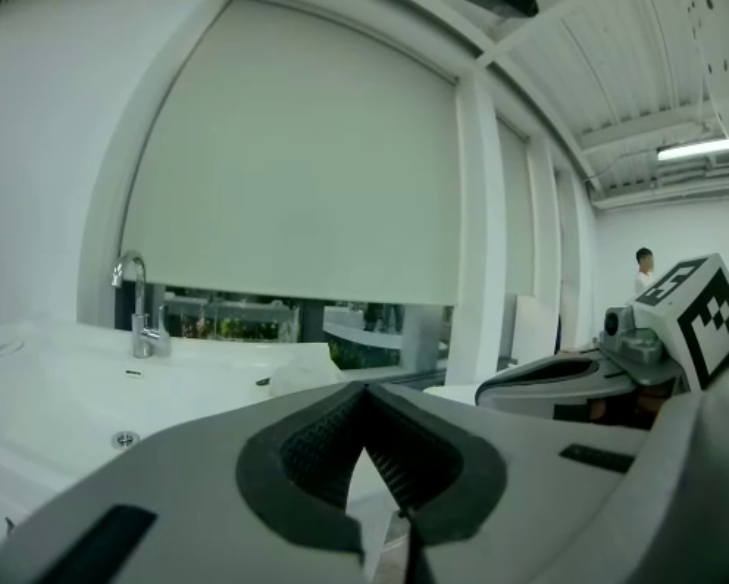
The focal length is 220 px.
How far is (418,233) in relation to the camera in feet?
3.38

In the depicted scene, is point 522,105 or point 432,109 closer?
point 432,109

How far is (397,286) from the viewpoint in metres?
0.99

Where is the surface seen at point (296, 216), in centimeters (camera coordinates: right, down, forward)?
(-25.4, -27.7, 77.7)

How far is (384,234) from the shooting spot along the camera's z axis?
947 millimetres

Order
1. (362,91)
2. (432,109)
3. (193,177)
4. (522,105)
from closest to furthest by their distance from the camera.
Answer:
(193,177)
(362,91)
(432,109)
(522,105)

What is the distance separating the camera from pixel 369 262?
36.28 inches

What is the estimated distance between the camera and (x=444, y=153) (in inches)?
43.35

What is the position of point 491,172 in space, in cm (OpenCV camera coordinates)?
(74.1, -68.2, 108.9)

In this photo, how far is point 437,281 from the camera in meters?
1.10

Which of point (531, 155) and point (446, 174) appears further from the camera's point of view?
point (531, 155)

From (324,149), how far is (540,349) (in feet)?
7.05

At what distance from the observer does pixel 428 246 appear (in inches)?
41.84

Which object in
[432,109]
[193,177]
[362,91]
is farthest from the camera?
[432,109]

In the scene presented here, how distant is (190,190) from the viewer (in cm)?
60.4

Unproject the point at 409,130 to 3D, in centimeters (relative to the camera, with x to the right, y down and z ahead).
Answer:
(23.7, -84.2, 98.6)

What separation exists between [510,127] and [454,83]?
2.556 feet

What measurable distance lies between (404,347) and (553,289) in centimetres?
135.2

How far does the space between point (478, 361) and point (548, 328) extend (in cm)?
107.3

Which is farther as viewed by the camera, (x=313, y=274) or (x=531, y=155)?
(x=531, y=155)

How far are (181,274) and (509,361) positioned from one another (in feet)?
7.47

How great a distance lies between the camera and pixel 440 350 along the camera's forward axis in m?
1.53

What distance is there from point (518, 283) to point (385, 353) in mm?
1156
